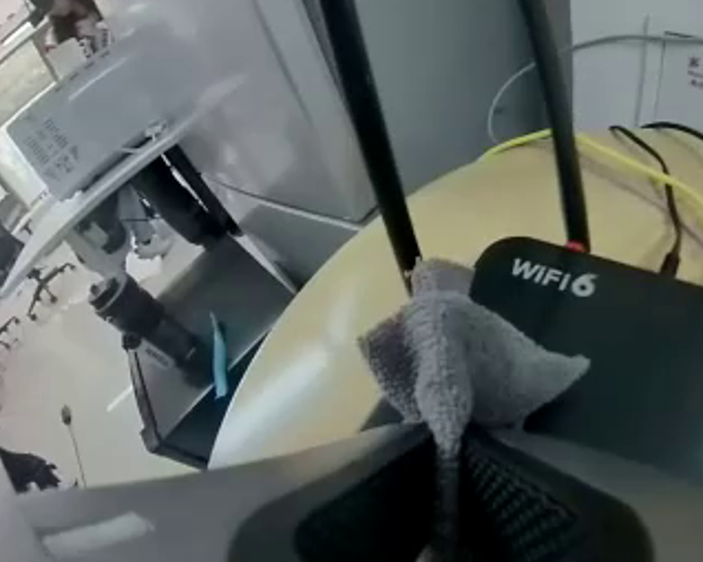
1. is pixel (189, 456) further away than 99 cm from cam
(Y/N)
N
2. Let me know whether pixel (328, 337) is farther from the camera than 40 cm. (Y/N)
N
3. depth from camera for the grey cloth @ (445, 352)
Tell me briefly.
It's 10.0 cm away.
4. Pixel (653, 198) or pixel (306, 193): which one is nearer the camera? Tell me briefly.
Pixel (653, 198) is nearer the lens.
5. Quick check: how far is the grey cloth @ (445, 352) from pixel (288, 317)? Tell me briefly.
It's about 17.0 cm.
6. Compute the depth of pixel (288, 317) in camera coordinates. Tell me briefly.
Roughly 25.2 cm.
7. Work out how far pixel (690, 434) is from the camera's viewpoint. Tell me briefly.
Around 6.8 cm.
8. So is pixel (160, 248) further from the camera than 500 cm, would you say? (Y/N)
N
